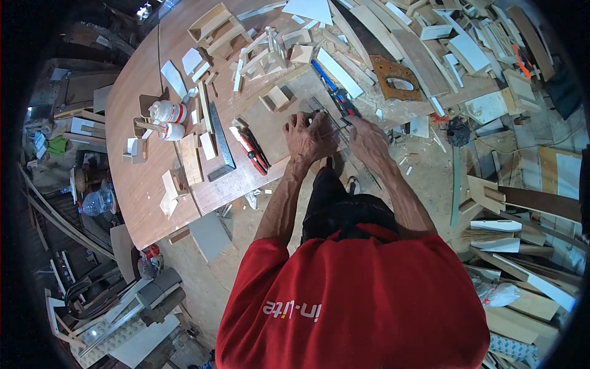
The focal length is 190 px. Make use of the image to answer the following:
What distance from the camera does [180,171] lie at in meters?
0.605

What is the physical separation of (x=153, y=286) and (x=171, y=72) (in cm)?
225.3

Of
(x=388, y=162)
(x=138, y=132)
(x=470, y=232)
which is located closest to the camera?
(x=388, y=162)

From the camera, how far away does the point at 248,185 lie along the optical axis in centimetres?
56.2

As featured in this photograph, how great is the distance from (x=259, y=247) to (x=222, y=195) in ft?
1.017

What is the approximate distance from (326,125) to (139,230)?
110.9 cm

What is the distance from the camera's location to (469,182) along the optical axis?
1058 millimetres

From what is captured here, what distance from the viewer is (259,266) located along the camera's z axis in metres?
0.313

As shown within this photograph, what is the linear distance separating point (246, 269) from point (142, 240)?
965mm

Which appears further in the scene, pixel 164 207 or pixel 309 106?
pixel 164 207

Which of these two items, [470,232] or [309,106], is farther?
[470,232]

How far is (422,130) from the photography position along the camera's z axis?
1.033 meters

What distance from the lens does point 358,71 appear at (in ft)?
1.431

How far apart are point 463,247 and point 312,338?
1.776m

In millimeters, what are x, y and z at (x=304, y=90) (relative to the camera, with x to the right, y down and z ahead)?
(-3, -272, 462)

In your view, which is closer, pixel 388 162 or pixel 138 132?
pixel 388 162

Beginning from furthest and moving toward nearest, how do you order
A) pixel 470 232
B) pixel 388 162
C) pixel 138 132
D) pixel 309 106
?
pixel 470 232 → pixel 138 132 → pixel 309 106 → pixel 388 162

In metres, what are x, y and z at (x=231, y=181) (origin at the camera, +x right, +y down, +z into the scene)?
(-0.236, -0.031, 0.571)

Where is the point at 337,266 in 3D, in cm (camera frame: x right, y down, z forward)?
(4.6, 10.9, 25.7)

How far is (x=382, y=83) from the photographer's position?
0.399m

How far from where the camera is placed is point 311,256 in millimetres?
293

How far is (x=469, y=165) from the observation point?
106.3 centimetres

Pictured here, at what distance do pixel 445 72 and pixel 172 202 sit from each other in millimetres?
1092
